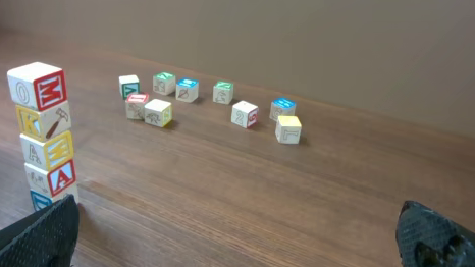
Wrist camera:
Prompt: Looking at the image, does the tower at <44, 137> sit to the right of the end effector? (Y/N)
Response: N

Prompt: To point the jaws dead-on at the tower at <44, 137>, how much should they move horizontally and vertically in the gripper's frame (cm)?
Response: left by 16.9 / down by 8.0

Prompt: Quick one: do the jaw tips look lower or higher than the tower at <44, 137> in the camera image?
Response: lower

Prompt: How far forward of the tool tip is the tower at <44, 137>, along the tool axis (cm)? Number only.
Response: 17.0

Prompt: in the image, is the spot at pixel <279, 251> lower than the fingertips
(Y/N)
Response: Y

